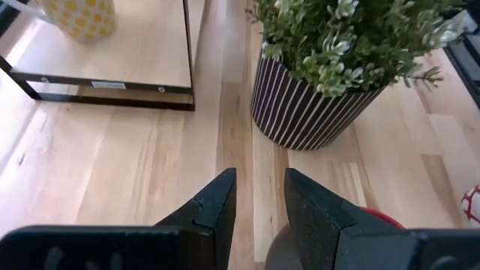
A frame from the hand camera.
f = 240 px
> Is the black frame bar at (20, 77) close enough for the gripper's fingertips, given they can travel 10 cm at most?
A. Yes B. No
B.
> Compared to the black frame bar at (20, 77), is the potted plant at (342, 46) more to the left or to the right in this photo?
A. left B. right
B.
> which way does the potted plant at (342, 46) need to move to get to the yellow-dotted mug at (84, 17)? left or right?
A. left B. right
A.
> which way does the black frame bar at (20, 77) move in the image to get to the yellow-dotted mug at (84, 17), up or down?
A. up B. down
A.
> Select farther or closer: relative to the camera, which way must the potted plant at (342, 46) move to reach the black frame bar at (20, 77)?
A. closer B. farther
B.
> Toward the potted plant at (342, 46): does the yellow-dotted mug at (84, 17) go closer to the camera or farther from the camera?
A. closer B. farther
A.
